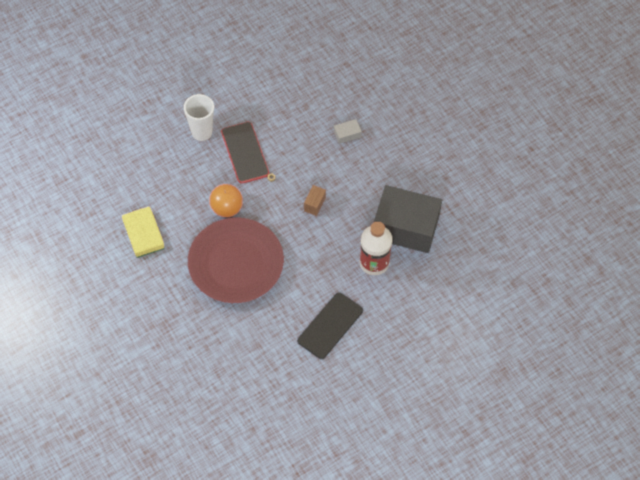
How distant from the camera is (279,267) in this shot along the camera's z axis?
294.6 centimetres

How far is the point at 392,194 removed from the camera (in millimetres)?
2966

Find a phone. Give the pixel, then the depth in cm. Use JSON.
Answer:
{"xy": [330, 325], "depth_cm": 289.6}

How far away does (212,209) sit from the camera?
9.839 feet

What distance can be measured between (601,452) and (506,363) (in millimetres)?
264

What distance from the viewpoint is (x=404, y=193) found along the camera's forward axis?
2.967 meters

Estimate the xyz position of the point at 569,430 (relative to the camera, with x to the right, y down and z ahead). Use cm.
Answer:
(50.7, 38.7, 279.8)

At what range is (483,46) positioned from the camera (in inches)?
128.00

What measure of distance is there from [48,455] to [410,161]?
3.353 ft

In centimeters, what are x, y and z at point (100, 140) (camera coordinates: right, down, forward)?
(-49.7, -22.5, 311.8)

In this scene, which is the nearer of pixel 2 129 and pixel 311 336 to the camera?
pixel 311 336

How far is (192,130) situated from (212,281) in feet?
1.209

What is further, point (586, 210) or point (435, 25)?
point (435, 25)

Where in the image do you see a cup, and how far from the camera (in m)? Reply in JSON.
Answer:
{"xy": [200, 116], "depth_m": 3.115}

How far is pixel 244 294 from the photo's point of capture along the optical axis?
9.589 ft

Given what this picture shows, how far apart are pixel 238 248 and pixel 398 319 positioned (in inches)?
15.01

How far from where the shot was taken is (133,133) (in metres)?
3.128

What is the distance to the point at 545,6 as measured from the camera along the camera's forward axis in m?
3.309
